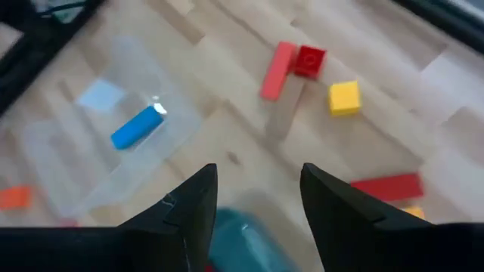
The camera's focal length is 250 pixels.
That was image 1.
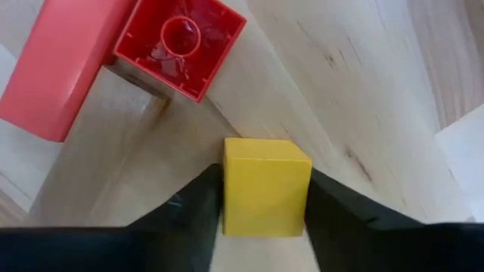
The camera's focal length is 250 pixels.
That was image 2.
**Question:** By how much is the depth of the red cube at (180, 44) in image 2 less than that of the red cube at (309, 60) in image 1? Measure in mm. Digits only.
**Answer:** 215

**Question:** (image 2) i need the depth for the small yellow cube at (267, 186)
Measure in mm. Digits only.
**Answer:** 86

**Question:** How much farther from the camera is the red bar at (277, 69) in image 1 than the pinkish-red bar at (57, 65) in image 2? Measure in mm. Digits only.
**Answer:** 224

